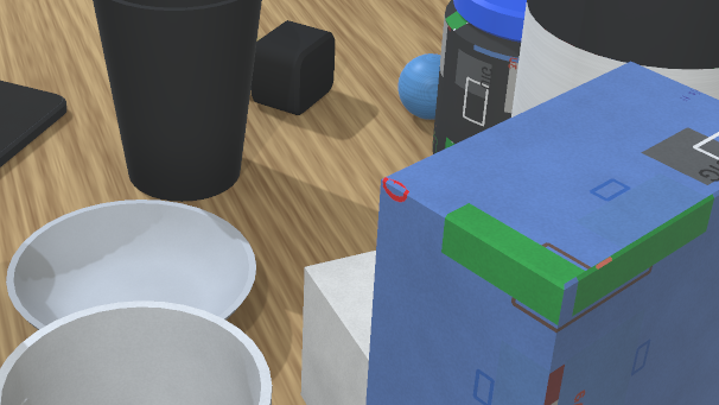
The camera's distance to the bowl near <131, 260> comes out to 55.0cm.
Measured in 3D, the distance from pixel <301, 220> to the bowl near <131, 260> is 8.8cm.
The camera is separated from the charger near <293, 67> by 65.4cm.
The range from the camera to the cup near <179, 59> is 54.7cm.
